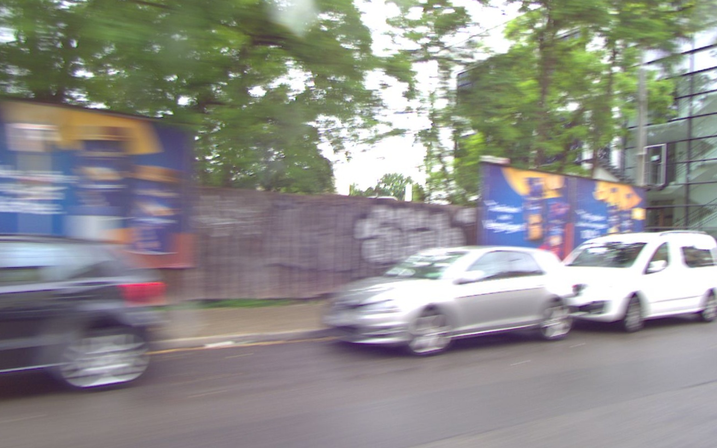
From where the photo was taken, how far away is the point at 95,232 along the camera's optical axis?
7071 mm

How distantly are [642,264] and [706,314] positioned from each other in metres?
2.45

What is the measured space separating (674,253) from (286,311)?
7623 mm

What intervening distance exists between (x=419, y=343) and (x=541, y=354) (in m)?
1.60

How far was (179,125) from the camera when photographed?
923cm

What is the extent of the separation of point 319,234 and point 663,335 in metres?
6.44

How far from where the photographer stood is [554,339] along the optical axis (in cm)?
817

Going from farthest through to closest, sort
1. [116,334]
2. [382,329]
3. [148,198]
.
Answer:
[148,198] > [382,329] > [116,334]

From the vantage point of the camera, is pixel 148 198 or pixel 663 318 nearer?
pixel 148 198

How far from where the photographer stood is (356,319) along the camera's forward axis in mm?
7066

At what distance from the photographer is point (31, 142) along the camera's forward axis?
6592 mm

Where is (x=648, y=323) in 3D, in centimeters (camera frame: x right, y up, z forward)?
(525, -173, 988)

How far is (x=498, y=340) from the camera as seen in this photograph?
7.95 metres

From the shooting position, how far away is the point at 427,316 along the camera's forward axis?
23.5 ft

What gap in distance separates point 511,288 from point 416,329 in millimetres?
1884

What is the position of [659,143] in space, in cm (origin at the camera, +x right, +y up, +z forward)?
(1550, 394, 2849)

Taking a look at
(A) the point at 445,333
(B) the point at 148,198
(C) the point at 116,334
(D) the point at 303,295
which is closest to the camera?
(C) the point at 116,334

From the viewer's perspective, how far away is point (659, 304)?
10.3 metres

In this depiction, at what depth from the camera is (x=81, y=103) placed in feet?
33.8

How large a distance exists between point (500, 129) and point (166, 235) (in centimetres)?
862

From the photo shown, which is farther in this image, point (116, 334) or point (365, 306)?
point (365, 306)

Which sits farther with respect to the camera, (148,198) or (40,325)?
(148,198)

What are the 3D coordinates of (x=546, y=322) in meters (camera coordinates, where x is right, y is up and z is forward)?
(2.98, -1.51, 8.61)
